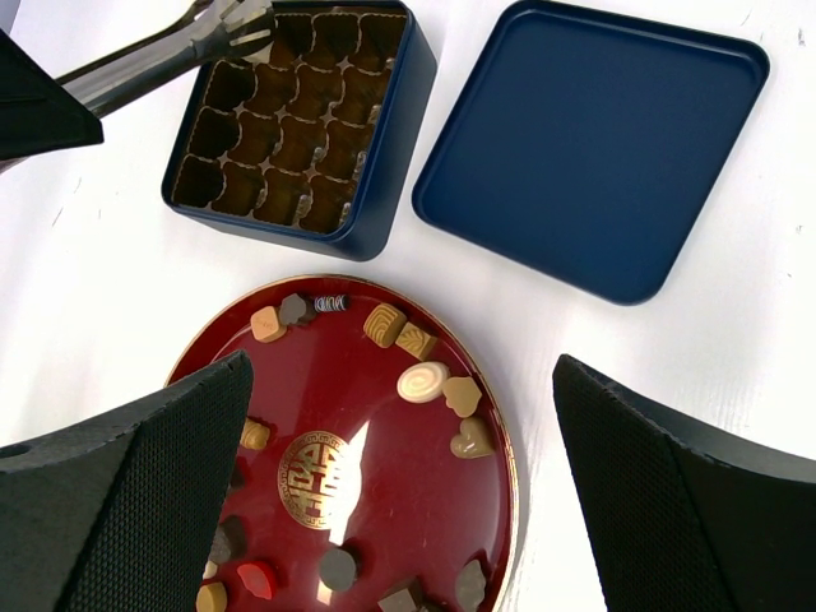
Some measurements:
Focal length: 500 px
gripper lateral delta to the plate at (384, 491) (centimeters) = left by 1.5
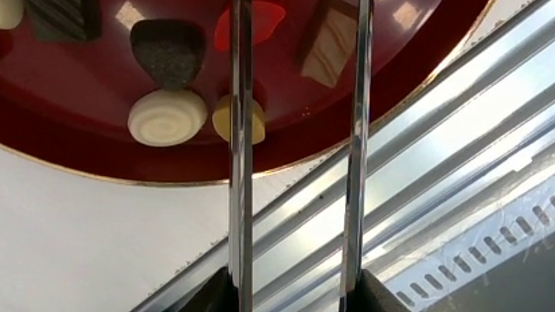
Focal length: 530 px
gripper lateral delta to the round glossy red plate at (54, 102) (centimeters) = left by 11.7
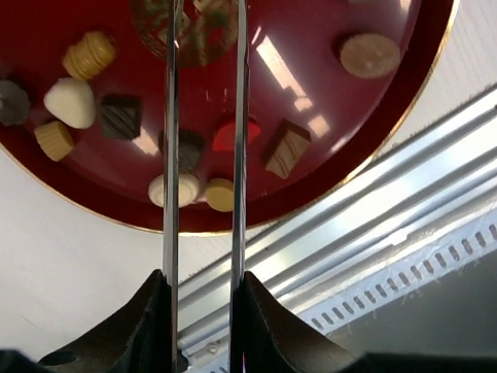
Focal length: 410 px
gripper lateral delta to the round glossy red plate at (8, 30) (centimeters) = left by 12.3
